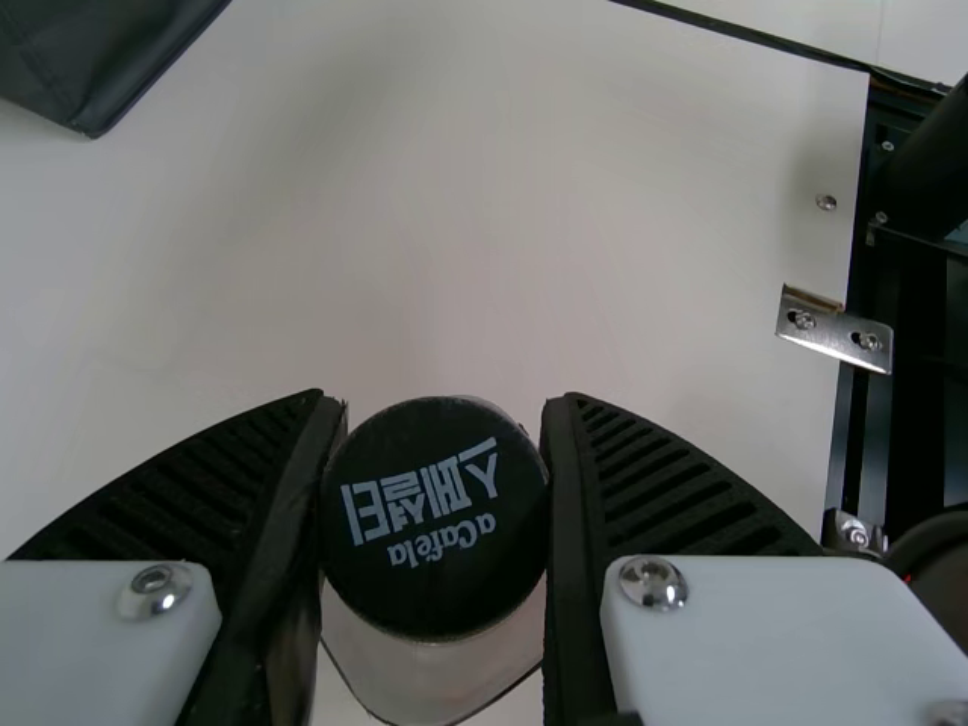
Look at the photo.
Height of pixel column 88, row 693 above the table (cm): 22.7
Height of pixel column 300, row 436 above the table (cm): 18.9
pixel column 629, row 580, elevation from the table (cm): 22.3
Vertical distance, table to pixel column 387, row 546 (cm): 19.5
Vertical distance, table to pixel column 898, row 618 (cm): 22.9
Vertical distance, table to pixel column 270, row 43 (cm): 0.0
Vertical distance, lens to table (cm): 29.4
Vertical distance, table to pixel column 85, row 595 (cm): 22.0
